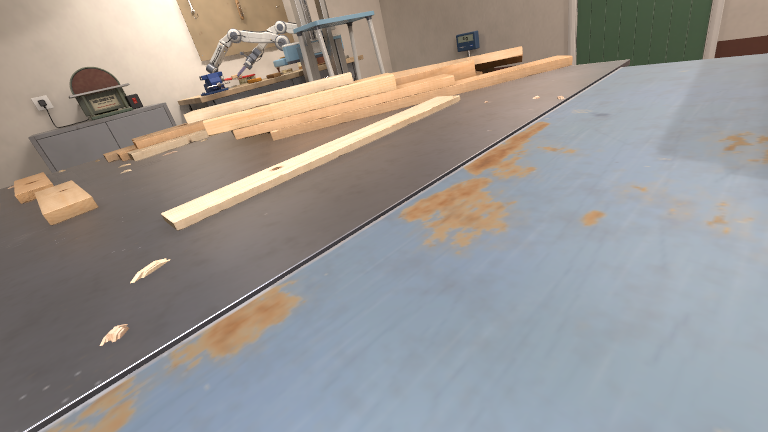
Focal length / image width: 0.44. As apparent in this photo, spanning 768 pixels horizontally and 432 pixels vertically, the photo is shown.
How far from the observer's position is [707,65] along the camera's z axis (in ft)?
1.934

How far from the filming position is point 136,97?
2404 millimetres

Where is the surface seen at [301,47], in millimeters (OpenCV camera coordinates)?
(-559, -1142, 2379)

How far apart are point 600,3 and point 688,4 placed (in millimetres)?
522

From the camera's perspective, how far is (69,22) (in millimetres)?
2345

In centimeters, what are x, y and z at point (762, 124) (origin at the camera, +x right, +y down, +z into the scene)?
(37.4, -9.1, 34.7)

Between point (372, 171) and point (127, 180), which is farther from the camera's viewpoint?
point (127, 180)

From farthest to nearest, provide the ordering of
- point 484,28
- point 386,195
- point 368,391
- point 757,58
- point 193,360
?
point 484,28, point 757,58, point 386,195, point 193,360, point 368,391

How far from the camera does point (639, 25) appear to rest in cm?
245.0

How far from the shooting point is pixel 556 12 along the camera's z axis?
109.06 inches

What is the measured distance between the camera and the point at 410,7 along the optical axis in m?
3.699

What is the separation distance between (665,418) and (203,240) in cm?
40.5

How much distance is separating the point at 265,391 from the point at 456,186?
0.264 metres

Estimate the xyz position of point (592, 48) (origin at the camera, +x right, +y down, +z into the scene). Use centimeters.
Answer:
(160.8, -129.2, 270.8)

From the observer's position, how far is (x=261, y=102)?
2.707 ft

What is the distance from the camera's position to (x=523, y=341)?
0.183 m

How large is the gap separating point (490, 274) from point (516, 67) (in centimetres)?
81.1

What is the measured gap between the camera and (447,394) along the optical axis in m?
0.166

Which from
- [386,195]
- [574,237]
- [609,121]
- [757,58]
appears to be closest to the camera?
[574,237]

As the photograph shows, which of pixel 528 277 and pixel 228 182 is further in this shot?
pixel 228 182

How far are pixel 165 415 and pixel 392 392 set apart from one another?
0.412 feet

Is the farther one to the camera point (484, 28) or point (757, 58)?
point (484, 28)

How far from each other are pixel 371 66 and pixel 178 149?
3421mm
